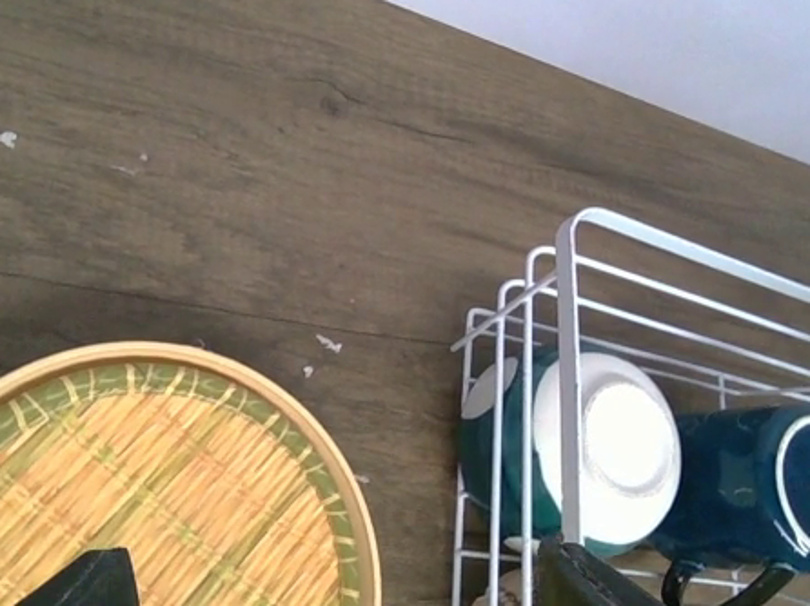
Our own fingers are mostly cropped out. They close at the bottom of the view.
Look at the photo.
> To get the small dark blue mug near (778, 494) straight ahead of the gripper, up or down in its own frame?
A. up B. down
B
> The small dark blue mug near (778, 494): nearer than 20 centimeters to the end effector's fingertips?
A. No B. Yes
A
